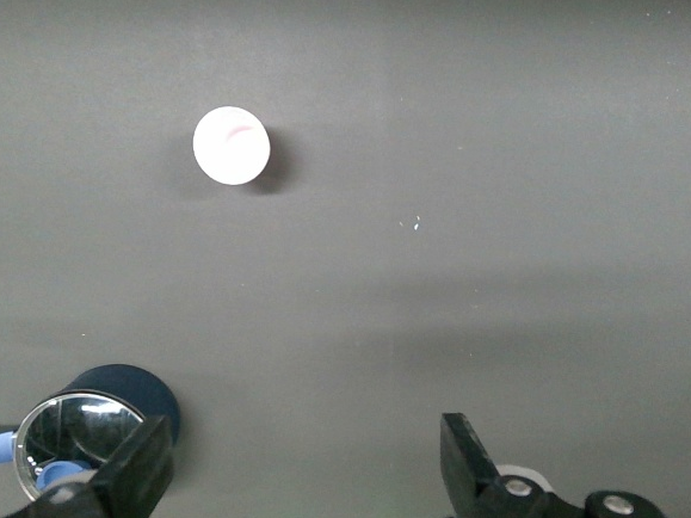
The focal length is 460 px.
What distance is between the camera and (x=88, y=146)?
1.770ft

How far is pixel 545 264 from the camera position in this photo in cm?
57.6

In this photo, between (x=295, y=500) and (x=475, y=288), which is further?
(x=295, y=500)

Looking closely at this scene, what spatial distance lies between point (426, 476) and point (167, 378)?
37.6 centimetres

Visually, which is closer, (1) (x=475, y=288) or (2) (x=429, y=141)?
(2) (x=429, y=141)

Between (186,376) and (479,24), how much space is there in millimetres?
553

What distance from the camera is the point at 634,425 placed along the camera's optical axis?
621 mm

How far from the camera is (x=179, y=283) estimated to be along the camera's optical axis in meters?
0.574

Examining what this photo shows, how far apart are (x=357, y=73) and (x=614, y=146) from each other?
1.024ft

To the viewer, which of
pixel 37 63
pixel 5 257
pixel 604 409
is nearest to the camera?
pixel 37 63

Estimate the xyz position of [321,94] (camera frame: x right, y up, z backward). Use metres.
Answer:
(-0.028, 0.188, -0.533)

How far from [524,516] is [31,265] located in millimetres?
640

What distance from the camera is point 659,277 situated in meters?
0.581

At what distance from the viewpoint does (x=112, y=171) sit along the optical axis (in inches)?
21.49

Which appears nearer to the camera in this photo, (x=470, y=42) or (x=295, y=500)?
(x=470, y=42)

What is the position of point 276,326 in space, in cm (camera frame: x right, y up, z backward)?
(-8.9, -8.6, -58.7)

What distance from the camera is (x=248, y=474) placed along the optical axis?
2.064 feet

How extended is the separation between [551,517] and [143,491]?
0.348 feet

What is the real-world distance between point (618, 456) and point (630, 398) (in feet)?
0.287

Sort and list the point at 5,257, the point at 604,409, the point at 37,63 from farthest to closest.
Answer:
the point at 604,409 > the point at 5,257 > the point at 37,63

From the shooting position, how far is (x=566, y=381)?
60.7 cm

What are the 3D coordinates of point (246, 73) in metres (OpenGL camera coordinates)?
(-0.113, 0.211, -0.527)

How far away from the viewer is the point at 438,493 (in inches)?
25.12
